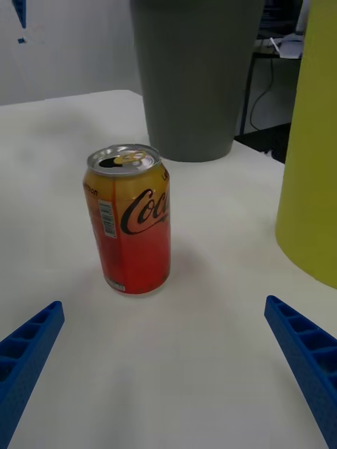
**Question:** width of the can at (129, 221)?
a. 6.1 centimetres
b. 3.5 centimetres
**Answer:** a. 6.1 centimetres

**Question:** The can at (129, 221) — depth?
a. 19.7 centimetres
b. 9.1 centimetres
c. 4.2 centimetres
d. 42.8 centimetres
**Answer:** a. 19.7 centimetres

